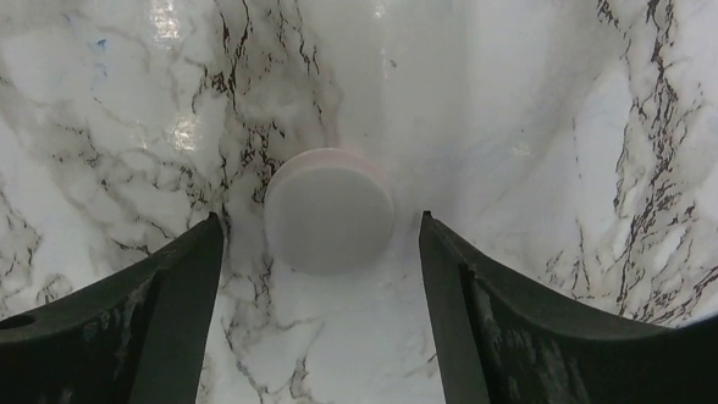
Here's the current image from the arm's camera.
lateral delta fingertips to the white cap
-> 0.003 metres right.
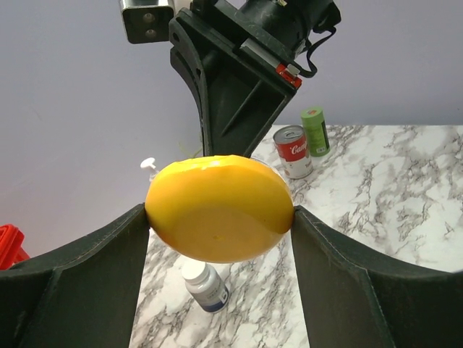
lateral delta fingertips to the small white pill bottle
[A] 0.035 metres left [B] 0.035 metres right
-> [A] 0.035 metres left
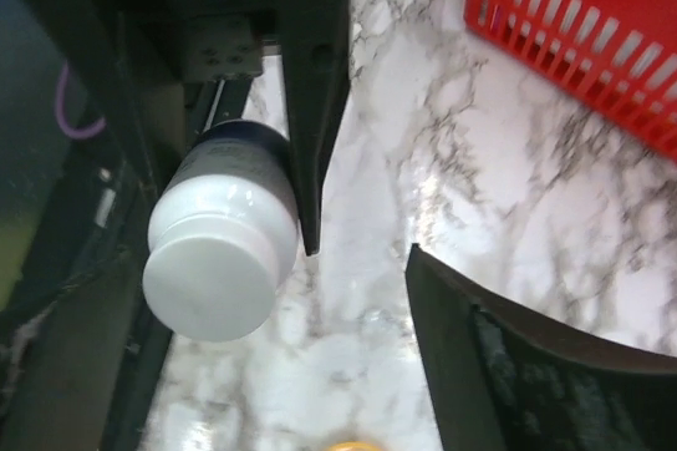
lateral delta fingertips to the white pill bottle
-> 0.012 metres left.
